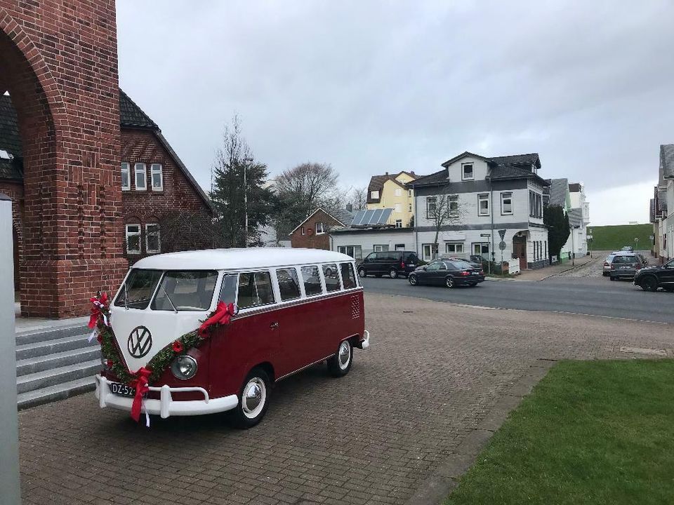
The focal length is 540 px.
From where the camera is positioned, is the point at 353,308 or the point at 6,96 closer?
the point at 353,308

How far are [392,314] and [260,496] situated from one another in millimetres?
13091

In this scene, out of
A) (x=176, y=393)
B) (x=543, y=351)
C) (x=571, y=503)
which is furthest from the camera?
(x=543, y=351)

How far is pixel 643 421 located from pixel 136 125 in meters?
23.3

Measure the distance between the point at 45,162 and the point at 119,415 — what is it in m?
5.08

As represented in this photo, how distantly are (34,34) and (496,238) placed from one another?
3833 centimetres

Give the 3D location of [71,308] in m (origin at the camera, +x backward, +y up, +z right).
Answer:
(-9.51, -0.99, -4.67)

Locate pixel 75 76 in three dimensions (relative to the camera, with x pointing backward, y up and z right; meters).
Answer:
(-9.82, 3.21, -4.75)

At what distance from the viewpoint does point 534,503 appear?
14.1 feet

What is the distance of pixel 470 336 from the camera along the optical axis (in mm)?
12930

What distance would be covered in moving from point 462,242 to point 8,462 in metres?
43.5

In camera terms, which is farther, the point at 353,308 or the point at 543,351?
the point at 543,351

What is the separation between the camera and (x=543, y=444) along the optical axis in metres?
5.53

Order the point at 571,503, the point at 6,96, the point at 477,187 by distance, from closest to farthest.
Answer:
the point at 571,503 < the point at 6,96 < the point at 477,187

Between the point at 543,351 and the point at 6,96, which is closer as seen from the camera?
the point at 543,351

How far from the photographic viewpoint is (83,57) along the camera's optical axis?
32.8ft

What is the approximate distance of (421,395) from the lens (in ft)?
25.4

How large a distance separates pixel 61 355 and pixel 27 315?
80.3 inches

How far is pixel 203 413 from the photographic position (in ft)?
18.6

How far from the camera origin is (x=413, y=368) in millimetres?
9461

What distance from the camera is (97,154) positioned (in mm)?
10188

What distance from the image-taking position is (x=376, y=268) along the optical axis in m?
36.5

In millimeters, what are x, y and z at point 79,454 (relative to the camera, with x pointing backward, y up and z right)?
(-5652, -2120, -2693)
